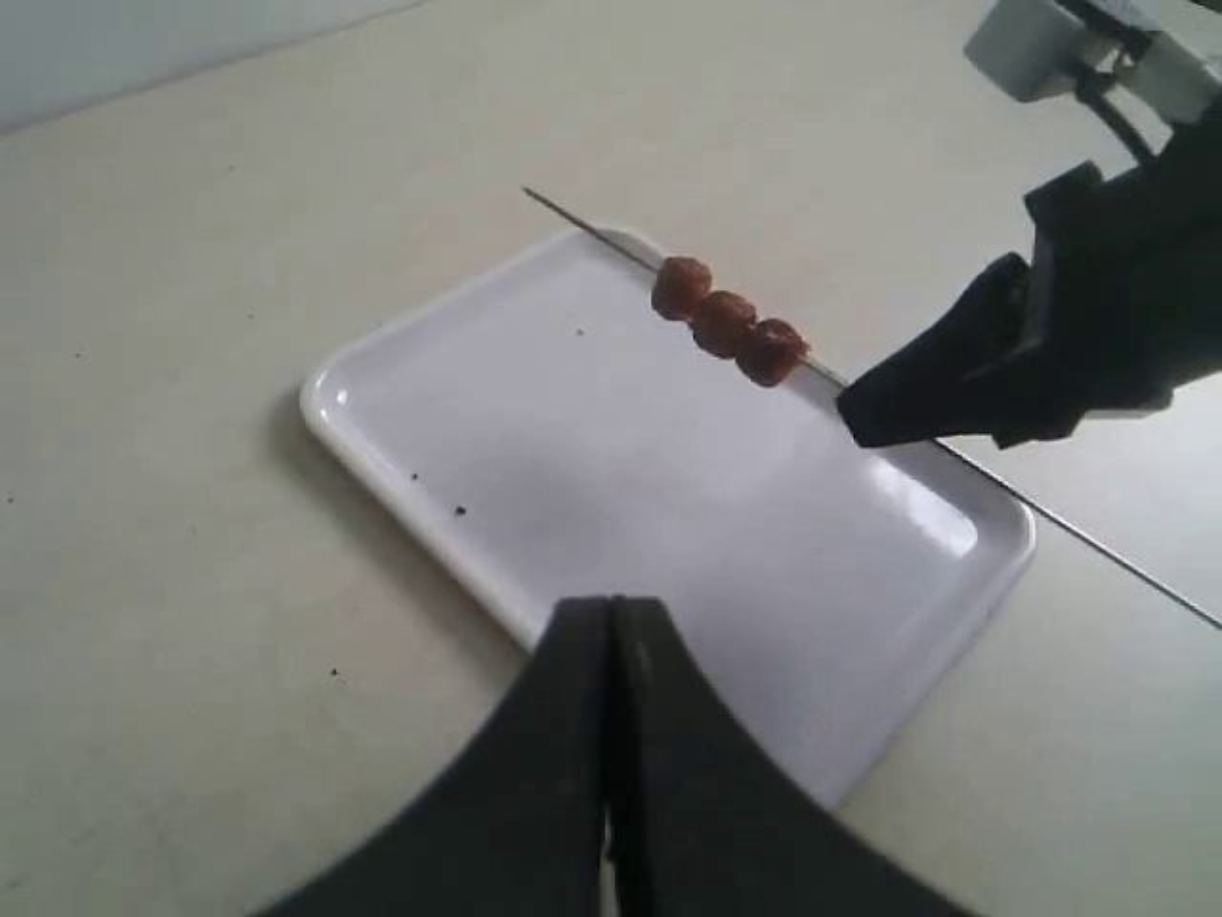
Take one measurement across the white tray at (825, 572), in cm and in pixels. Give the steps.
Real size: about 26.7 cm
Edge pixels: (376, 332), (941, 671)
Size in the image = sqrt((941 - 376)^2 + (671 - 332)^2) = 659 px
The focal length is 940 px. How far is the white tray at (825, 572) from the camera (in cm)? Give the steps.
Depth = focal length * real size / size in the image = 940 * 26.7 / 659 = 38.1 cm
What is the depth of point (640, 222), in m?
0.501
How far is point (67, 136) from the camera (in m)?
0.505
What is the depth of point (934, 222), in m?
0.525
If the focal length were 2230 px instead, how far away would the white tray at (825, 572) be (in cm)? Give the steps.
Depth = focal length * real size / size in the image = 2230 * 26.7 / 659 = 90.4 cm
